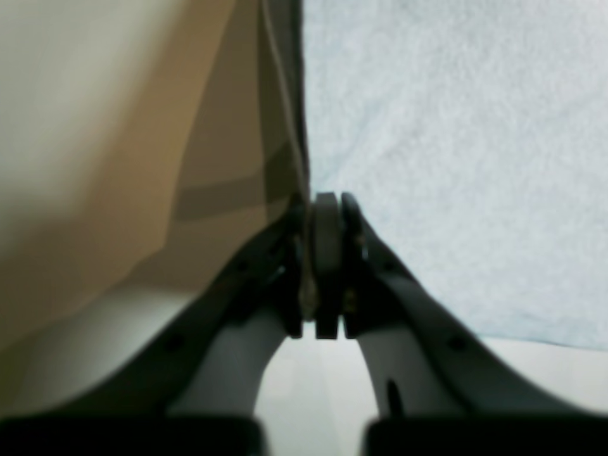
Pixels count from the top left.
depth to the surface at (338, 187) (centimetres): 17
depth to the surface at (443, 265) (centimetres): 19
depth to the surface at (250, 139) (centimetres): 16
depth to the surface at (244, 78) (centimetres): 17
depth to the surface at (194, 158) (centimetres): 16
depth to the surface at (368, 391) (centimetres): 17
